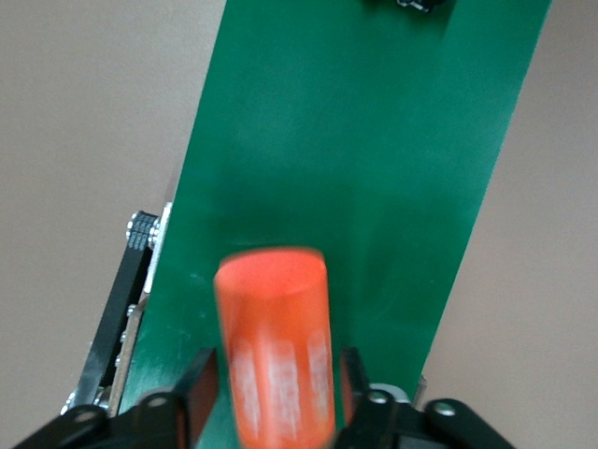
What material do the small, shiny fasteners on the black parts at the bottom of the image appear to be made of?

They appear to be made of metal.

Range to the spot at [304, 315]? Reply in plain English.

Its depth is about 5.2 inches.

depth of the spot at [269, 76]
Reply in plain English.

Maybe 6.6 inches.

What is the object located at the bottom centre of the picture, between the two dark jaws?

An orange cylinder

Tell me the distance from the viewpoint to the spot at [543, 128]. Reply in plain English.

10.0 inches.

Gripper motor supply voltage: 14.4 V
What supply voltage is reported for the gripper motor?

The reported gripper motor supply voltage is 14.4 V.

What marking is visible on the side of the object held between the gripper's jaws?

There are whitish, streaky vertical patches on its side.

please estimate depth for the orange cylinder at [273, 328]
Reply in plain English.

Approximately 5.0 inches.

